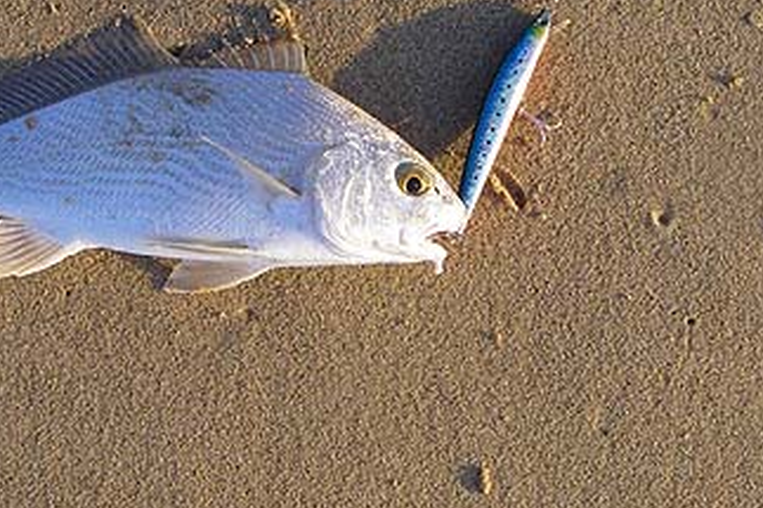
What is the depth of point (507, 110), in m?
0.705
